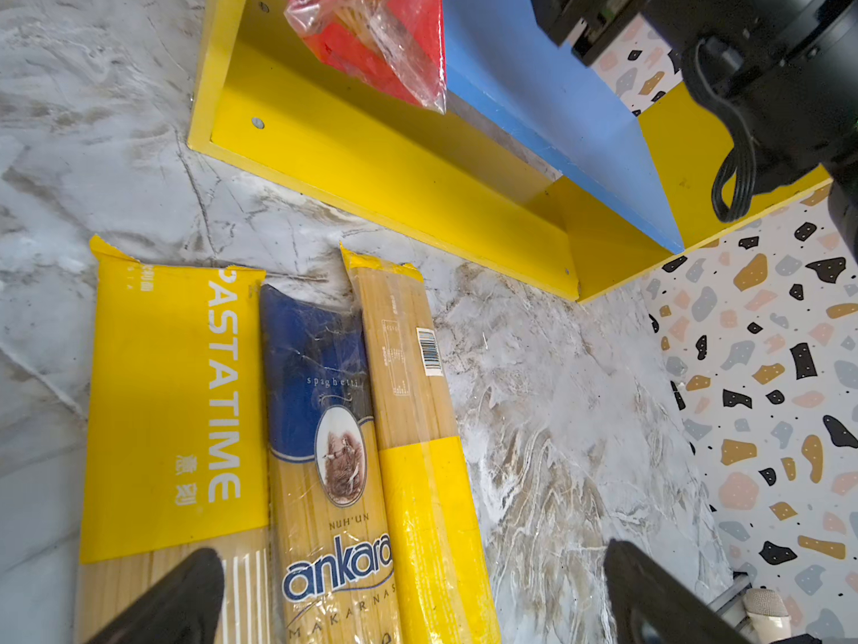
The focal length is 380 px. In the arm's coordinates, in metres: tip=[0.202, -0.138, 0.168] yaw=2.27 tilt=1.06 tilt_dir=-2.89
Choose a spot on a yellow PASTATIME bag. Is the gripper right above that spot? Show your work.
Yellow PASTATIME bag: pixel (175, 443)
Where the gripper would land: (246, 561)
Offset right in the picture: about -0.043 m
Offset up in the picture: about 0.049 m
Picture right, in the arm's axes = (cos(yaw), sin(yaw)) = (cos(2.27), sin(2.27)) = (-0.644, 0.765)
Picture up, in the arm's axes = (-sin(yaw), cos(yaw)) = (-0.765, -0.644)
Move = offset right * picture right + offset up * picture up = -0.043 * (-0.644, 0.765) + 0.049 * (-0.765, -0.644) = (-0.010, -0.064) m
New position = tip + move = (0.202, -0.138) + (-0.010, -0.064) = (0.192, -0.202) m
Distance to move = sqrt((-0.010)^2 + (-0.064)^2) = 0.065 m
Lined up (within 0.02 m)? 0.065 >= 0.02, so no
